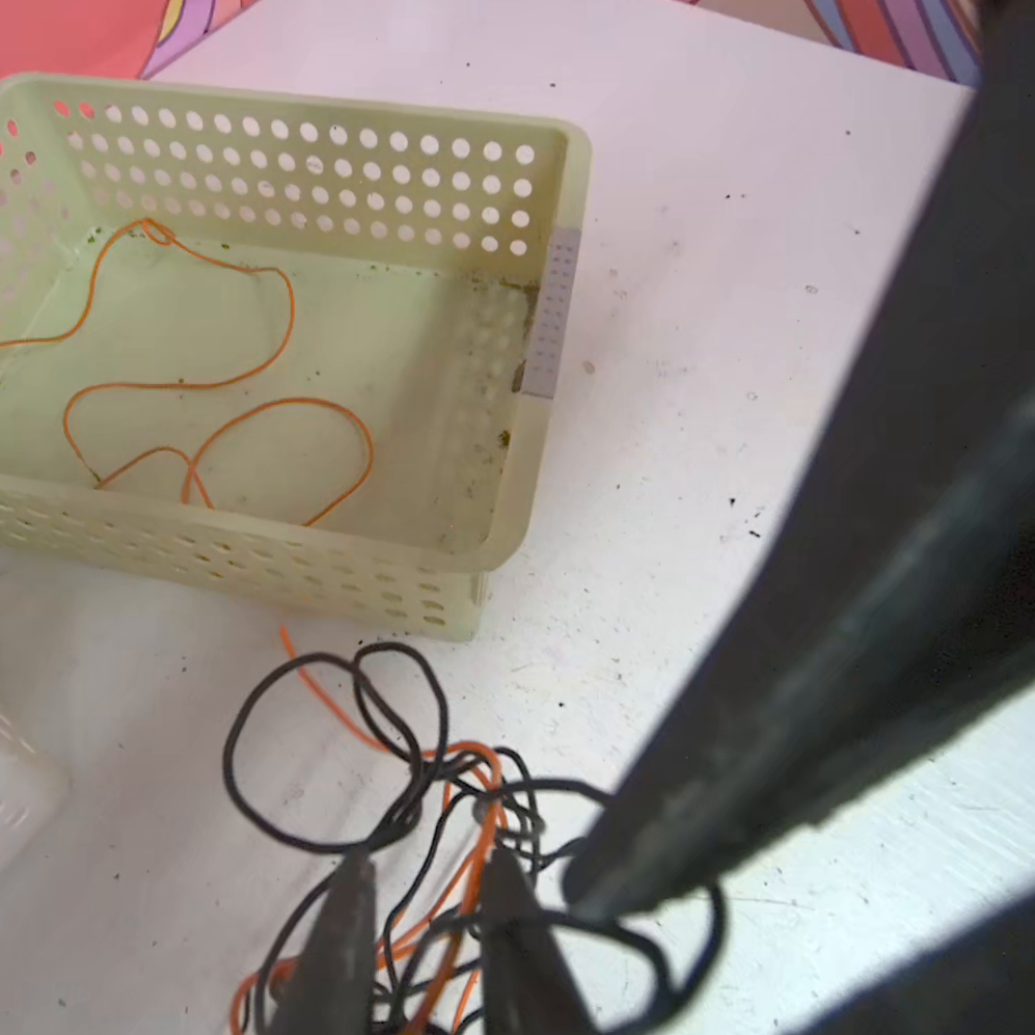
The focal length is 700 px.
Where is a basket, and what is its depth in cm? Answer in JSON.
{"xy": [416, 212], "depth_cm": 35.4}
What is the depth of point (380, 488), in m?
0.314
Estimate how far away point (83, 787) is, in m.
0.261
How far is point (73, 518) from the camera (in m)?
0.255
